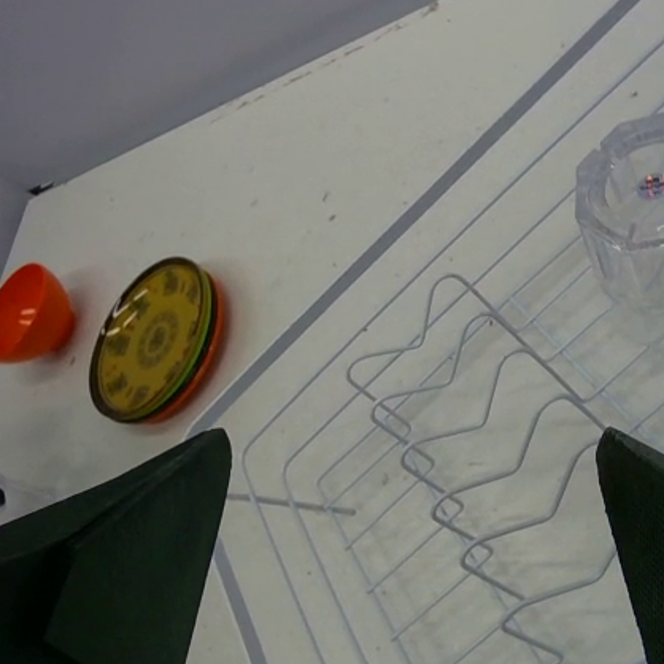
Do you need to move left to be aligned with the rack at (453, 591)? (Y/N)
N
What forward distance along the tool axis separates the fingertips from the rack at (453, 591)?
That'd be 37 millimetres.
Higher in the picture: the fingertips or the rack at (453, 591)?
The fingertips are higher in the picture.
